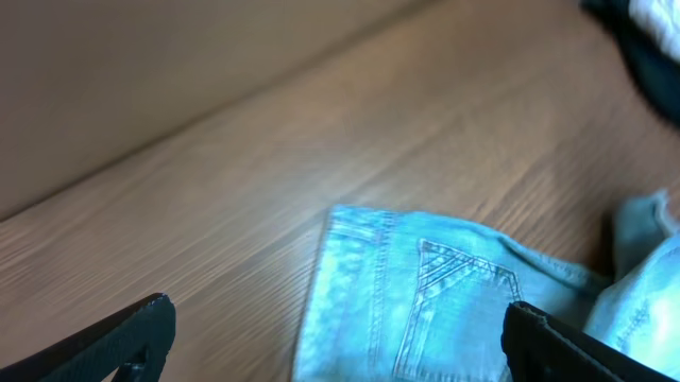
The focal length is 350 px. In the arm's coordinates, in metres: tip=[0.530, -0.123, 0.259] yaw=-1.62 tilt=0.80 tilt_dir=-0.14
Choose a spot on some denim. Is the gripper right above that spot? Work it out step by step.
Denim: pixel (421, 276)
Where the gripper would land: (313, 314)
Error right in the image ≈ 0.109 m
Error up in the image ≈ 0.038 m
Image right, in the arm's axes = (cos(yaw), sin(yaw)) = (cos(-1.62), sin(-1.62)) = (-0.049, -0.999)
Image up, in the arm's axes = (-sin(yaw), cos(yaw)) = (0.999, -0.049)
Move = error right × image right + error up × image up = 0.109 × (-0.049, -0.999) + 0.038 × (0.999, -0.049) = (0.033, -0.111) m
Goal = tip + move = (0.530, -0.123) + (0.033, -0.111) = (0.563, -0.234) m
Length of the move = √(0.033² + (-0.111)²) = 0.116 m
Lined up (within 0.02 m)? 0.116 ≥ 0.02, so no
